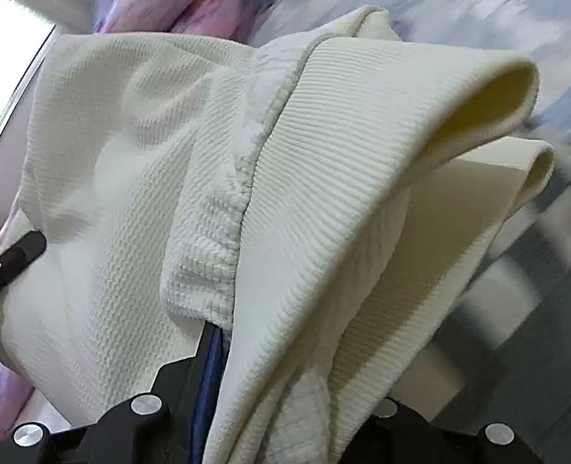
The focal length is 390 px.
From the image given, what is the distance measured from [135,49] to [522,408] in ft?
1.07

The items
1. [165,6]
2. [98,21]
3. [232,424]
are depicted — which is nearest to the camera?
[232,424]

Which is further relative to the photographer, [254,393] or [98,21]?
[98,21]

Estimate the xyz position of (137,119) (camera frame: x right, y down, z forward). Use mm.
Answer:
(-62, -48, 153)

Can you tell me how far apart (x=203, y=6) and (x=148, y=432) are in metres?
0.98

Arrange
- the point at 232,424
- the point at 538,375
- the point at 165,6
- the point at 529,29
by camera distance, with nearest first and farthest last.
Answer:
the point at 232,424 < the point at 538,375 < the point at 529,29 < the point at 165,6

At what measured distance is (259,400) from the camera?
0.07 metres

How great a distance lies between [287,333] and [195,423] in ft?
0.10

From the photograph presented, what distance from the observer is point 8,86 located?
2.54 m

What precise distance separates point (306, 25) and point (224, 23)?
247mm

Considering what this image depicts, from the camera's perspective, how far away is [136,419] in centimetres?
7.1

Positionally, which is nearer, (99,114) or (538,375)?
(99,114)

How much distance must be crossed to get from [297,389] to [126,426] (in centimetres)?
3.6

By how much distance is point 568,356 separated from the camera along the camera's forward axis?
217mm

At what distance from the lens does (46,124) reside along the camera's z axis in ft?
0.53

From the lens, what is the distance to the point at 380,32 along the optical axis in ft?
0.36

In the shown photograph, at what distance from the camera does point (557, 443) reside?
20.0 cm

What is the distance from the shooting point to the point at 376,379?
8.1cm

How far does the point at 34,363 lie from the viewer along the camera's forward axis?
15.5cm

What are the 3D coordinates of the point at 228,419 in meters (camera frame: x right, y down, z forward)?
(-0.010, 0.036, 0.068)

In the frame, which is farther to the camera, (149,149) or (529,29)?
(529,29)

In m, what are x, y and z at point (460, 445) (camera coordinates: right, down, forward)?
(0.038, 0.045, 0.068)

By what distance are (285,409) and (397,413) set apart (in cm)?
2.7
